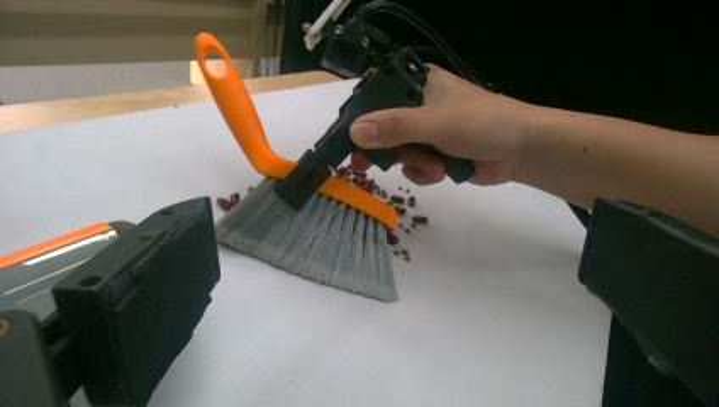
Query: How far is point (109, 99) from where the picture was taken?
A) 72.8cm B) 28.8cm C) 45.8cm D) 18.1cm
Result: C)
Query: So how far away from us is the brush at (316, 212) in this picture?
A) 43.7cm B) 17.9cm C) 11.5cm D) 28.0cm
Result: D)
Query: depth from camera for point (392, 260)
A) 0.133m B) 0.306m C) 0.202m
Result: B)
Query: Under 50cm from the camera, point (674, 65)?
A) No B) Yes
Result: A)
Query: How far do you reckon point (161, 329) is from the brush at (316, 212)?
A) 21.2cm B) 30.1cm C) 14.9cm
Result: A)
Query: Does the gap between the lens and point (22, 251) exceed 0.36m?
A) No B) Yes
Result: A)
